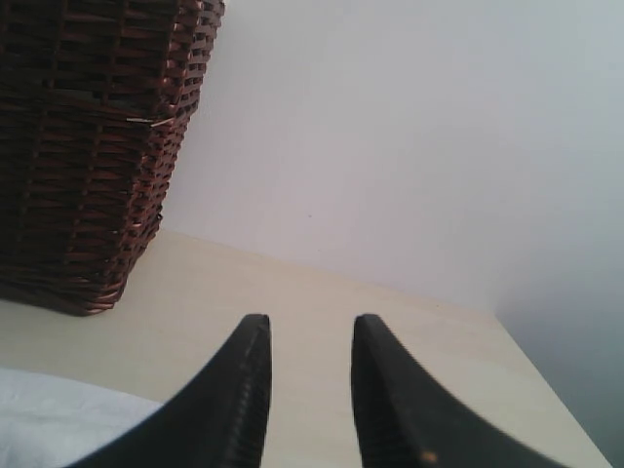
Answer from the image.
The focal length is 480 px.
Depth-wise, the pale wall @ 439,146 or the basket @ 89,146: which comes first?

The basket.

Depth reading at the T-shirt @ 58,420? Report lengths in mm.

338 mm.

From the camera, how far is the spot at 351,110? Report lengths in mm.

632 mm.

